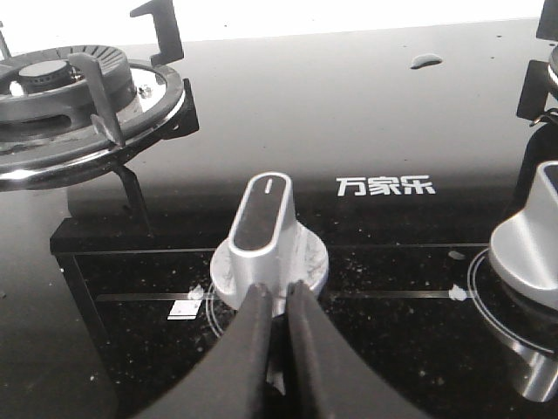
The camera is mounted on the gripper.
> lateral delta fingertips to the silver stove knob at (266, 232)
Something like 0.3 cm to the left.
> The silver stove knob at (266, 232): still ahead of the fingertips after they advance 6 cm in the direction they face? (yes/no)
No.
